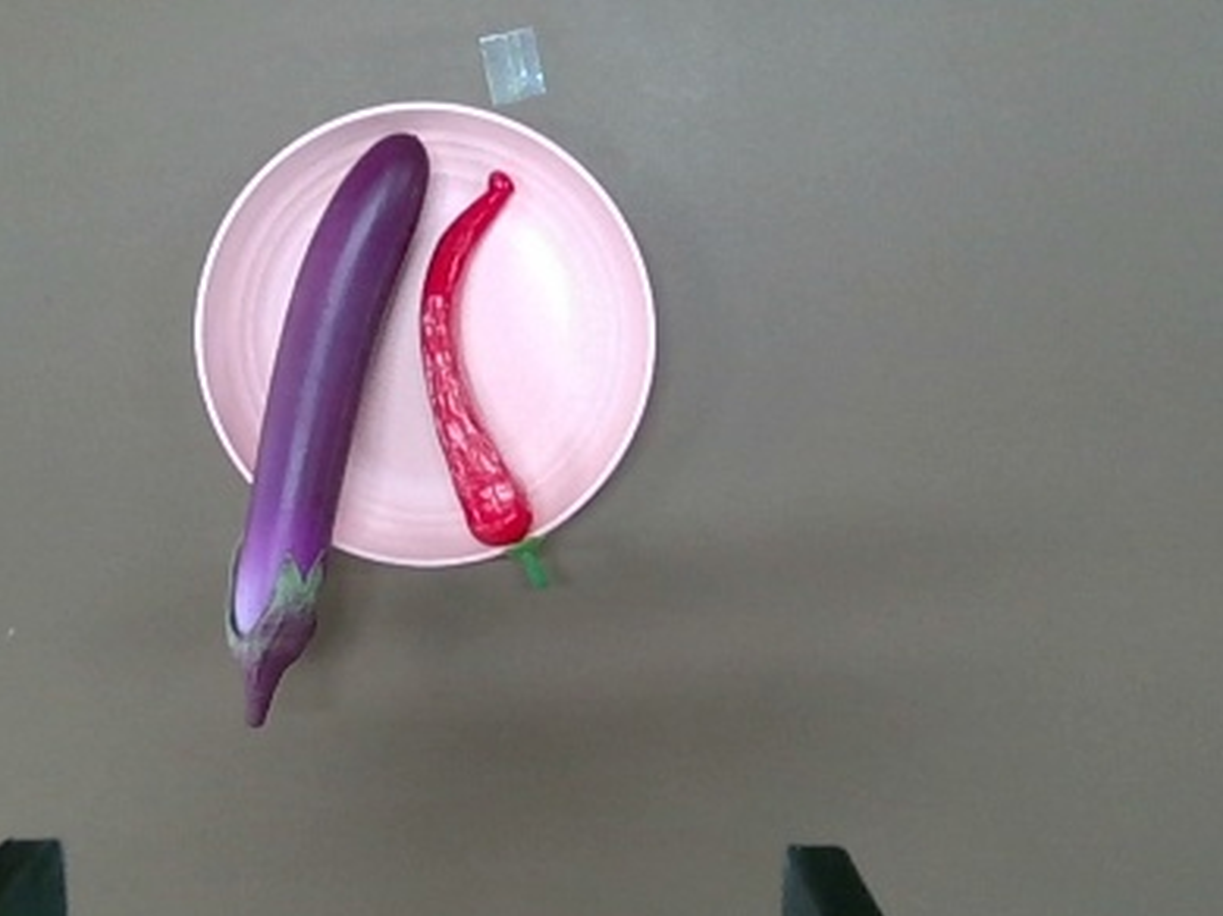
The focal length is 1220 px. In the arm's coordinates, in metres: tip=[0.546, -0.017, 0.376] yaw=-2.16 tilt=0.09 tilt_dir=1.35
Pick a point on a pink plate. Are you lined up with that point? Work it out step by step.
Pink plate: at (553, 296)
Where the gripper would land: (552, 452)
Gap right in the image ≈ 0.002 m
Gap up in the image ≈ 0.067 m
Image right, in the arm's axes = (cos(yaw), sin(yaw)) = (cos(-2.16), sin(-2.16)) = (-0.556, -0.831)
Image up, in the arm's axes = (-sin(yaw), cos(yaw)) = (0.831, -0.556)
Move = gap right × image right + gap up × image up = 0.002 × (-0.556, -0.831) + 0.067 × (0.831, -0.556) = (0.055, -0.039) m
Target = tip + move = (0.546, -0.017) + (0.055, -0.039) = (0.601, -0.056) m
Length of the move = √(0.055² + (-0.039)²) = 0.067 m
Lined up (within 0.02 m)? 0.067 ≥ 0.02, so no
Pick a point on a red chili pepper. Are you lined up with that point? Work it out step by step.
Red chili pepper: at (490, 494)
Where the gripper would land: (552, 452)
Gap right in the image ≈ -0.024 m
Gap up in the image ≈ -0.014 m
Image right, in the arm's axes = (cos(yaw), sin(yaw)) = (cos(-2.16), sin(-2.16)) = (-0.556, -0.831)
Image up, in the arm's axes = (-sin(yaw), cos(yaw)) = (0.831, -0.556)
Move = gap right × image right + gap up × image up = -0.024 × (-0.556, -0.831) + (-0.014) × (0.831, -0.556) = (0.002, 0.028) m
Target = tip + move = (0.546, -0.017) + (0.002, 0.028) = (0.548, 0.011) m
Length of the move = √(0.002² + 0.028²) = 0.028 m
Lined up (within 0.02 m)? 0.028 ≥ 0.02, so no
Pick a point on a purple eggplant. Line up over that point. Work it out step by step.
Purple eggplant: at (359, 243)
Where the gripper would land: (552, 452)
Gap right in the image ≈ -0.077 m
Gap up in the image ≈ 0.092 m
Image right, in the arm's axes = (cos(yaw), sin(yaw)) = (cos(-2.16), sin(-2.16)) = (-0.556, -0.831)
Image up, in the arm's axes = (-sin(yaw), cos(yaw)) = (0.831, -0.556)
Move = gap right × image right + gap up × image up = -0.077 × (-0.556, -0.831) + 0.092 × (0.831, -0.556) = (0.119, 0.013) m
Target = tip + move = (0.546, -0.017) + (0.119, 0.013) = (0.665, -0.004) m
Length of the move = √(0.119² + 0.013²) = 0.120 m
Lined up to begin with (within 0.02 m)? 0.120 ≥ 0.02, so no
